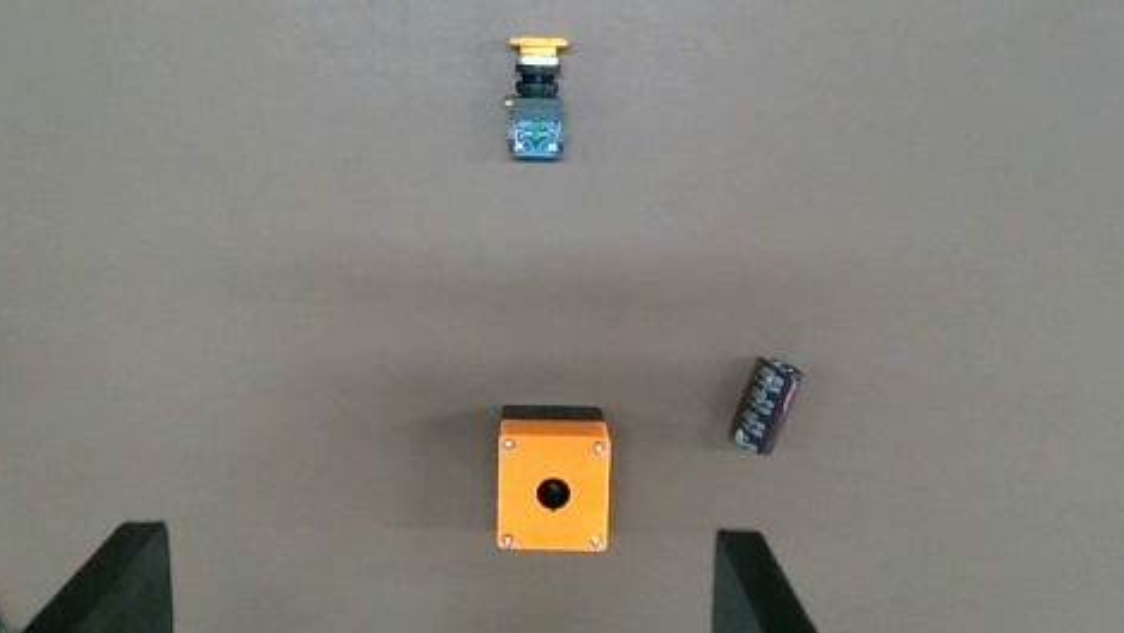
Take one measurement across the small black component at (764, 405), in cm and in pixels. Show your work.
Actual span: about 6.5 cm
Opposite edges: (747, 449), (782, 363)
Span in the image = sqrt((782 - 747)^2 + (449 - 363)^2) = 93 px
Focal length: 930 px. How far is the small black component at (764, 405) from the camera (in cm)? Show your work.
Distance = focal length * actual span / span in the image = 930 * 6.5 / 93 = 65.0 cm
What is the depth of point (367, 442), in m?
0.67
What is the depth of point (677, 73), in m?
0.63
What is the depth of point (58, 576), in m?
0.69
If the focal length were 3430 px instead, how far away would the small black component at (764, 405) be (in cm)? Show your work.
Distance = focal length * actual span / span in the image = 3430 * 6.5 / 93 = 239.7 cm
